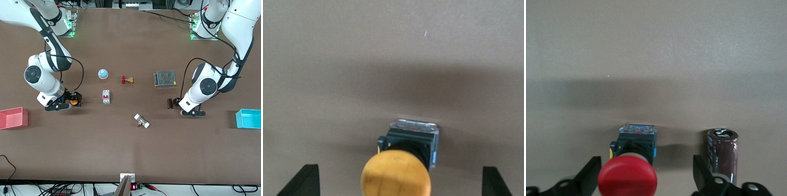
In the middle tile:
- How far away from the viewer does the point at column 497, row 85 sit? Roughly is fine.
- 21 centimetres
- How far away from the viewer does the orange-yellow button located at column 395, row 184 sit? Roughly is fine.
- 15 centimetres
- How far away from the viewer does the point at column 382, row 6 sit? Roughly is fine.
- 22 centimetres
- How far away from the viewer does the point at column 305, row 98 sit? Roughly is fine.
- 24 centimetres
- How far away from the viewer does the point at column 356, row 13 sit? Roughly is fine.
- 22 centimetres
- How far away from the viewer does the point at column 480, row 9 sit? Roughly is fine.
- 20 centimetres
